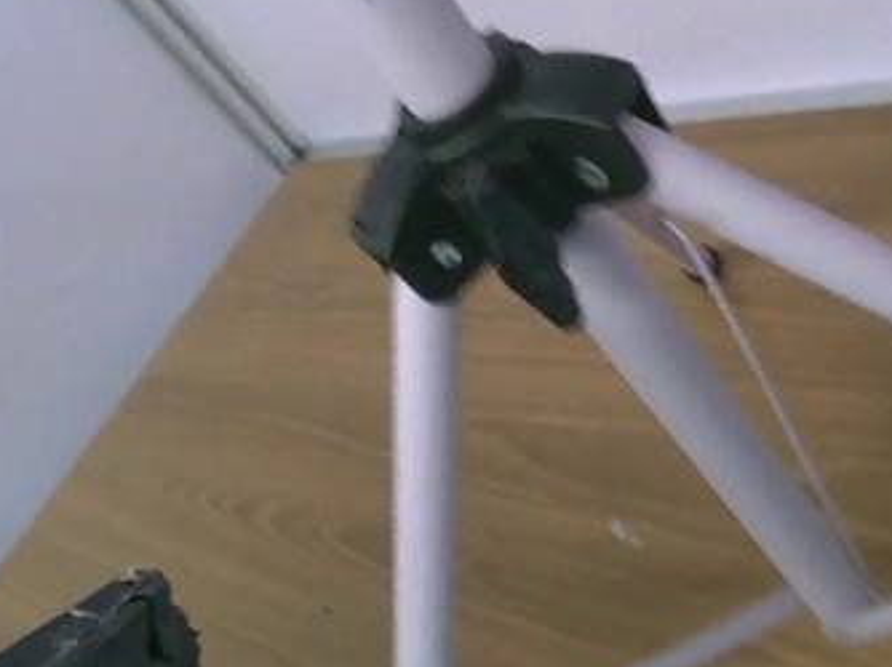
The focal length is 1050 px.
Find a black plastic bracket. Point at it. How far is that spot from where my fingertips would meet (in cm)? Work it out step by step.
Where the fingertips would meet: pixel (578, 627), depth ≈ 9.6 cm
Black plastic bracket: pixel (471, 190), depth ≈ 18.3 cm
Ahead = object depth − fingertip depth = 18.3 − 9.6 = 8.7 cm
Right of the fingertips ≈ -1.8 cm
Down from the fingertips ≈ -4.6 cm
Total distance = √(ahead² + right² + down²) = √(8.7² + (-1.8)² + (-4.6)²) = 10.0 cm
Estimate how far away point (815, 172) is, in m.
0.534
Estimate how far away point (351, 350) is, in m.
0.640
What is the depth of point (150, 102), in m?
0.820
